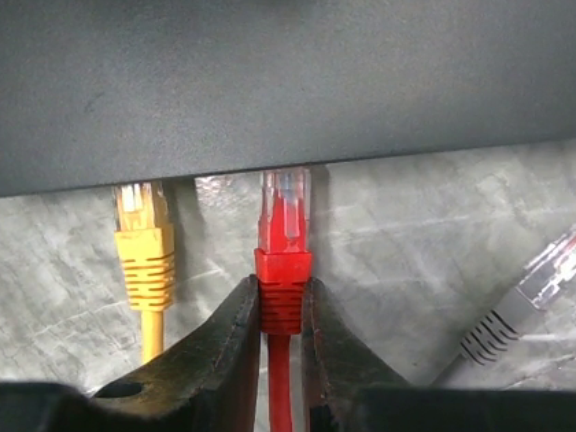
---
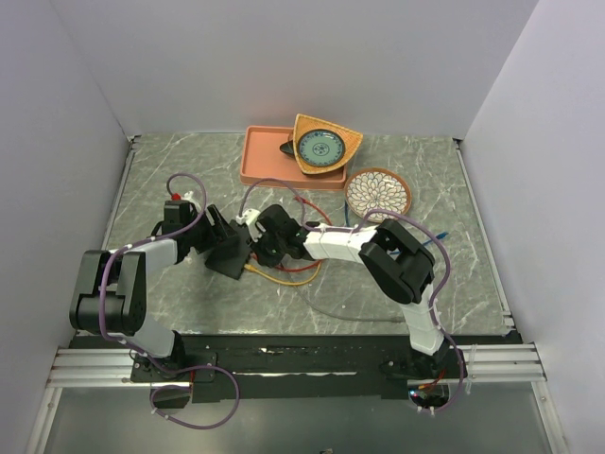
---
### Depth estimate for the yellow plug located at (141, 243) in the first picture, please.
139mm

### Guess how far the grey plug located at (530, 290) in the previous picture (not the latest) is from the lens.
130mm

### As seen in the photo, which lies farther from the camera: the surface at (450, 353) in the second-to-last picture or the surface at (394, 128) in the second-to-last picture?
the surface at (450, 353) in the second-to-last picture

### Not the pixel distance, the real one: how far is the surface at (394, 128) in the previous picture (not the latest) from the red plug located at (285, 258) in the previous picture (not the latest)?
43mm

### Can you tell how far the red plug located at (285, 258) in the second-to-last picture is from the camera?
136mm

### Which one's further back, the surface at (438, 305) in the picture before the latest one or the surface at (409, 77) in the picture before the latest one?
the surface at (438, 305) in the picture before the latest one

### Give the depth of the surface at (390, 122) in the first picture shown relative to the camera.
117mm

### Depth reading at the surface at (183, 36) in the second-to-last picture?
121mm

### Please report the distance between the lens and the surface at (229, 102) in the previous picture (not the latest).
122mm

